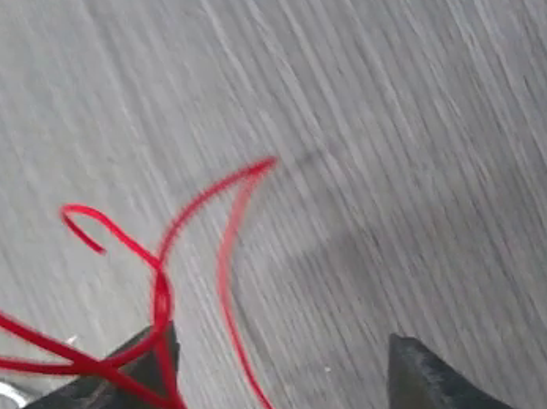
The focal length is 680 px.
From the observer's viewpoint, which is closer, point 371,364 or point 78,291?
point 371,364

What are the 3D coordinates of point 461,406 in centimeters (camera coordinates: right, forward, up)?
(2.7, 9.7, -3.0)

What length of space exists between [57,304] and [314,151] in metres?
0.099

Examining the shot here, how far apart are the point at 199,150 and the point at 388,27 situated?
65 millimetres

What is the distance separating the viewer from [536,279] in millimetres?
184

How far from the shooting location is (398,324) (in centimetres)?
19.5

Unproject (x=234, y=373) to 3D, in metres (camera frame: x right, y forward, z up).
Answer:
(-0.012, 0.209, -0.053)

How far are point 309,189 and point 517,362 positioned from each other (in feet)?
0.252

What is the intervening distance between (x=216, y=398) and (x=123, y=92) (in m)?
0.100

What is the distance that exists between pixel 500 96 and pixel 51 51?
138 mm

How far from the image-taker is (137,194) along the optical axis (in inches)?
8.50

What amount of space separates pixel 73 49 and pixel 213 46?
0.153ft

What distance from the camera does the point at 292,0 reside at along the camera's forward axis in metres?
0.201

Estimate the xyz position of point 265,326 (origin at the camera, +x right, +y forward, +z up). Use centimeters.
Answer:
(-0.2, 20.6, -3.7)

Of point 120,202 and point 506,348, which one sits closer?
point 506,348

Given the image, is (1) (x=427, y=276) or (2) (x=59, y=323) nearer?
(1) (x=427, y=276)

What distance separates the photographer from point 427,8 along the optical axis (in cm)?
19.1

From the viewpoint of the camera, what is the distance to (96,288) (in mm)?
221

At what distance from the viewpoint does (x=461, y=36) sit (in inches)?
7.42

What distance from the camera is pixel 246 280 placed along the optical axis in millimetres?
207

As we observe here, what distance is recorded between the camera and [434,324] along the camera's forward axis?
7.55 inches
